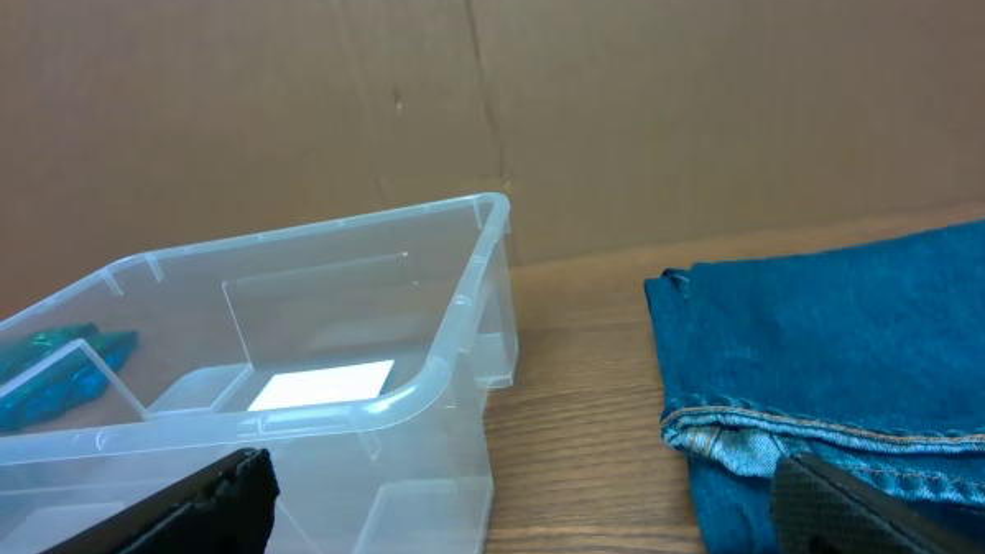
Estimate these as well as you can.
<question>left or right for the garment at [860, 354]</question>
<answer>Right.</answer>
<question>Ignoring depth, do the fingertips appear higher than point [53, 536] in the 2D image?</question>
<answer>Yes.</answer>
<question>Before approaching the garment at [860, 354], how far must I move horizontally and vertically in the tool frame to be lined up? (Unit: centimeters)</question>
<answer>19.8 cm right, then 9.6 cm down.</answer>
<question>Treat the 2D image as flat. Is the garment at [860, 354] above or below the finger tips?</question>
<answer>Above.</answer>
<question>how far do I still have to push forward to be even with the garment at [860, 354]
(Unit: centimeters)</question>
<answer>Approximately 19.6 cm.</answer>
